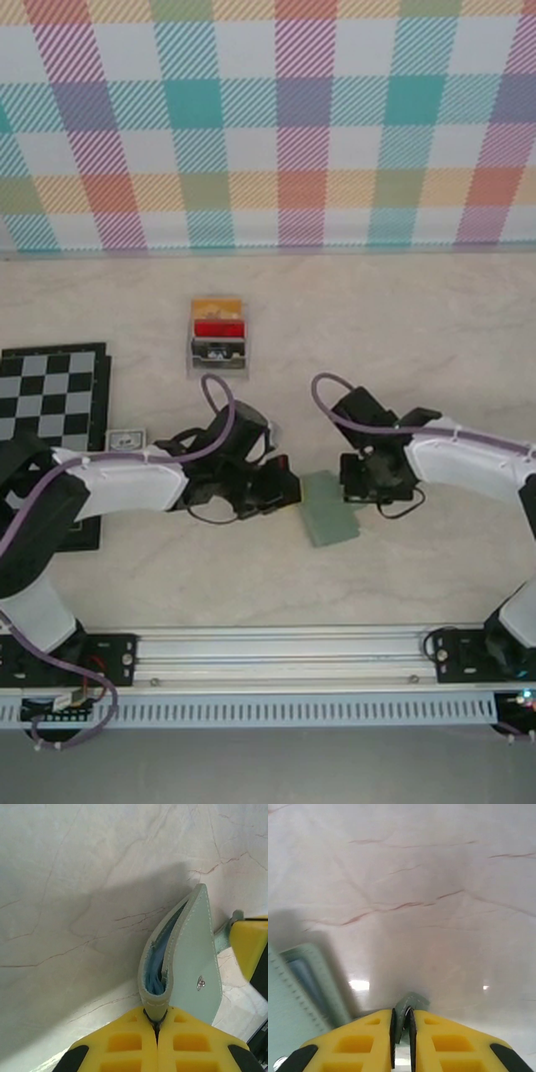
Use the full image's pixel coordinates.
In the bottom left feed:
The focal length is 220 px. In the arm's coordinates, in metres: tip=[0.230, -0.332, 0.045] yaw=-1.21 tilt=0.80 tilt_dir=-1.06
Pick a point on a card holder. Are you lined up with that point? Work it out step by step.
Card holder: at (200, 961)
Where the gripper would land if lowered straight down: (118, 994)
Gap right in the image ≈ 0.044 m
Gap up in the image ≈ 0.010 m
Image right, in the arm's axes = (cos(yaw), sin(yaw)) = (cos(-1.21), sin(-1.21)) = (0.353, -0.936)
Image up, in the arm's axes = (-sin(yaw), cos(yaw)) = (0.936, 0.353)
Move = gap right × image right + gap up × image up = 0.044 × (0.353, -0.936) + 0.010 × (0.936, 0.353) = (0.025, -0.038) m
Target = tip + move = (0.230, -0.332) + (0.025, -0.038) = (0.255, -0.370) m
Length of the move = √(0.025² + (-0.038)²) = 0.045 m
Lined up (within 0.02 m)? 0.045 ≥ 0.02, so no
